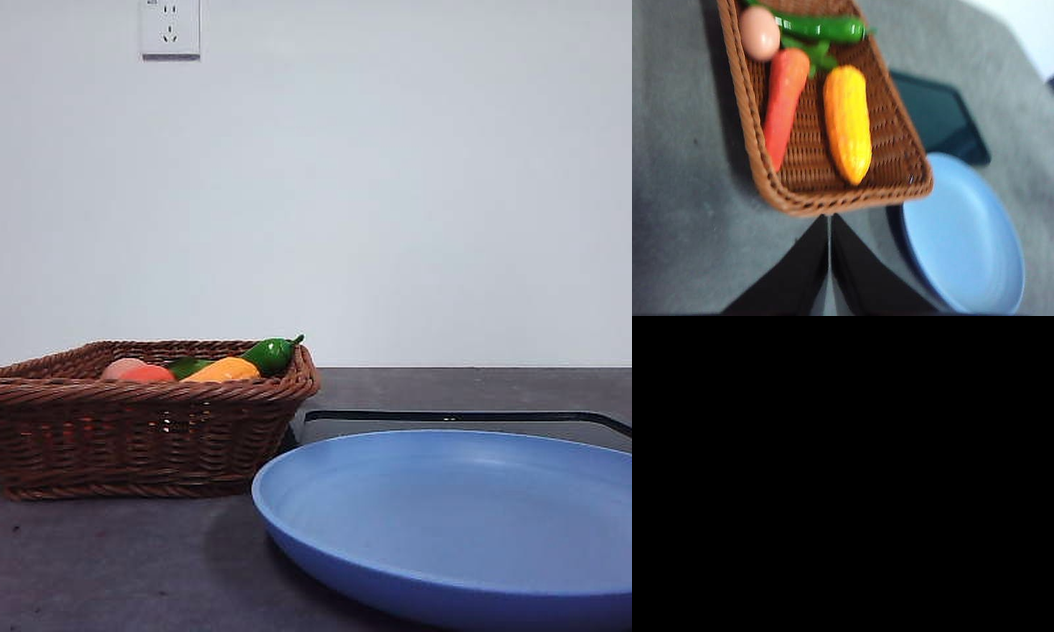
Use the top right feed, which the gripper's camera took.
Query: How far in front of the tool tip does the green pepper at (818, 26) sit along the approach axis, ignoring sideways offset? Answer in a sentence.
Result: The approach-axis offset between the TCP and the green pepper at (818, 26) is 0.313 m.
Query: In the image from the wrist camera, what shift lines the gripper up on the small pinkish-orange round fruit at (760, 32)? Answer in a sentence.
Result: Lining the jaws up with the small pinkish-orange round fruit at (760, 32) requires a translation of 0.070 m to the left and 0.062 m up.
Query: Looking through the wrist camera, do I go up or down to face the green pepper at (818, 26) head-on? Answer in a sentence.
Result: To line up on the green pepper at (818, 26), the camera view shows the gripper should go up.
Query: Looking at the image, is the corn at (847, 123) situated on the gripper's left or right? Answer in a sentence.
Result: In this image, the corn at (847, 123) sits on the gripper's right.
